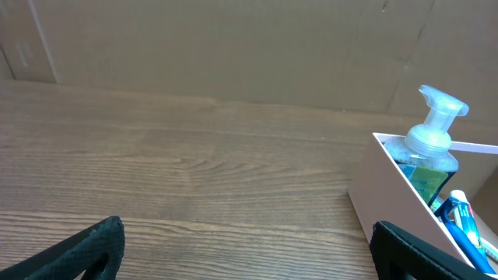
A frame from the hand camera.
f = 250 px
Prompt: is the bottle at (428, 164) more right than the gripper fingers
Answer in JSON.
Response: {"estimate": true}

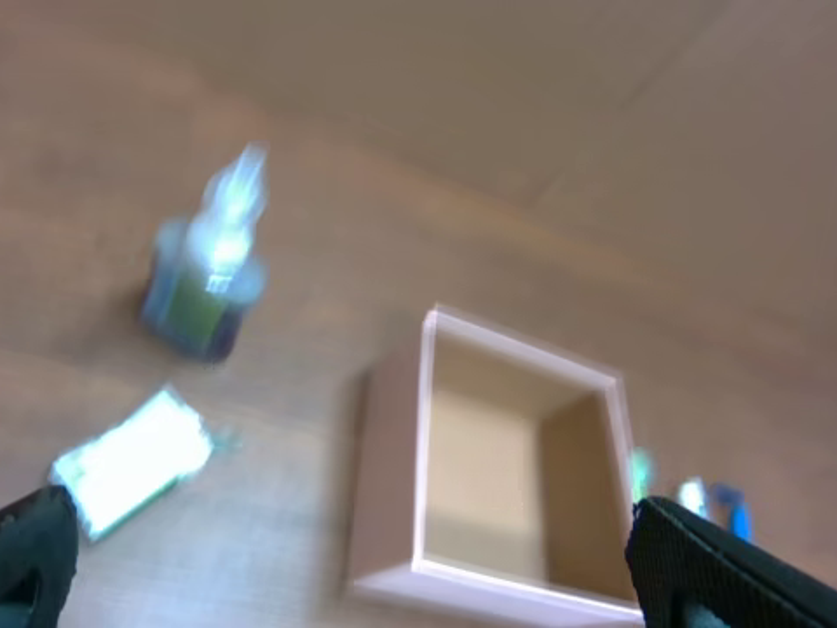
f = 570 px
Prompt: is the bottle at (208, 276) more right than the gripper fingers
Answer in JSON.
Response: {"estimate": false}

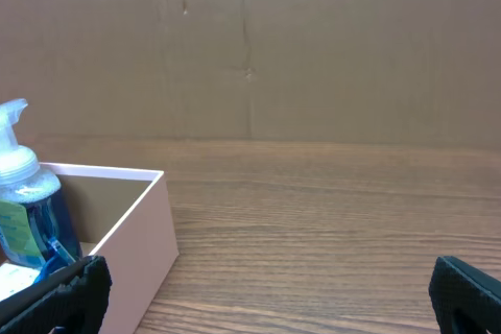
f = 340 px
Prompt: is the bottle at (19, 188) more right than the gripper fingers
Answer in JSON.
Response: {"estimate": false}

